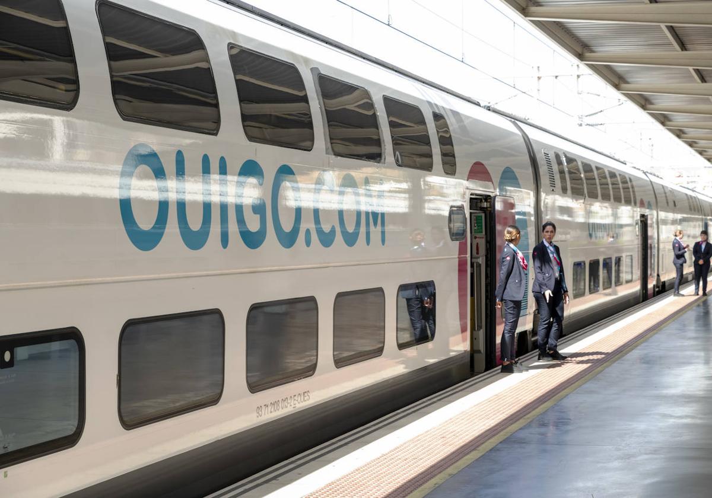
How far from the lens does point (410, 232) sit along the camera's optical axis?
7.94 meters

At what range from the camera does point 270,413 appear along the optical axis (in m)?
5.75

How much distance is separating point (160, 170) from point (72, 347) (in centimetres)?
113

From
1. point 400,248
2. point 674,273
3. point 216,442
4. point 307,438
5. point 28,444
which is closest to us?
point 28,444

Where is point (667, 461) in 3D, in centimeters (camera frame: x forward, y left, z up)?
(610, -221, -151)

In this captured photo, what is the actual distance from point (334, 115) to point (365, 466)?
2627mm

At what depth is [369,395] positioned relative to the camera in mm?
7254

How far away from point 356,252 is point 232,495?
2.32 m

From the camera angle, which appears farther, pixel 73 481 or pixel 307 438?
pixel 307 438

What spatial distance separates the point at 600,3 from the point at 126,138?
12135 millimetres

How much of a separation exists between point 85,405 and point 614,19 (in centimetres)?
1310

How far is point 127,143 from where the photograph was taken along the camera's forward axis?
4434 mm

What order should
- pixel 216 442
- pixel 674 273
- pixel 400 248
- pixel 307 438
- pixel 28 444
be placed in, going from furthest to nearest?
pixel 674 273 > pixel 400 248 > pixel 307 438 > pixel 216 442 > pixel 28 444

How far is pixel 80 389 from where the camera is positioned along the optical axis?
409cm

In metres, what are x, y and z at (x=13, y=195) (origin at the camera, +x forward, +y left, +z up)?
(3.69, 1.47, 0.23)

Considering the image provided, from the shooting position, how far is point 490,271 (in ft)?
33.4

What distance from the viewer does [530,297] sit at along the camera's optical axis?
11.8m

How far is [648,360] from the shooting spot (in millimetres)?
11164

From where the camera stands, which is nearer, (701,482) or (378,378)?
(701,482)

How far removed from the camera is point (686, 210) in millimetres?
30344

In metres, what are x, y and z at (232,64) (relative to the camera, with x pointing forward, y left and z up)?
(5.45, 0.78, 1.17)

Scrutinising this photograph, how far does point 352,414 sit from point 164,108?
327 cm

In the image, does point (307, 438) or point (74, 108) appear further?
point (307, 438)
